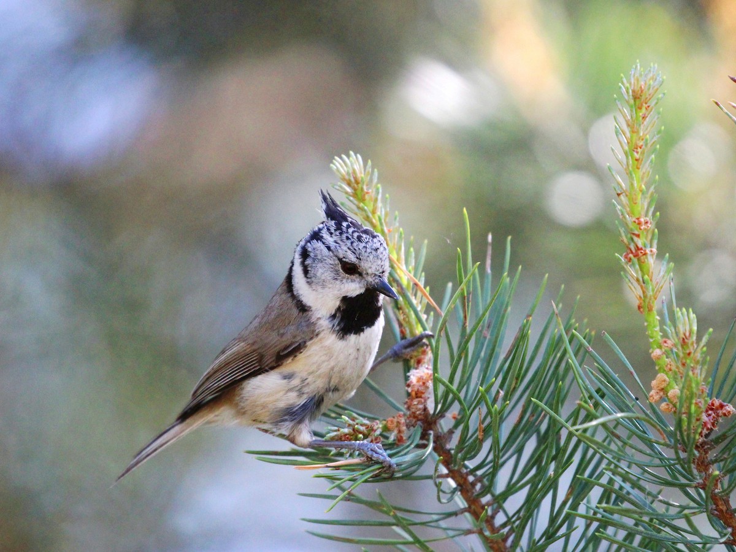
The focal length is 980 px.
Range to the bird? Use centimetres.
27.4 cm
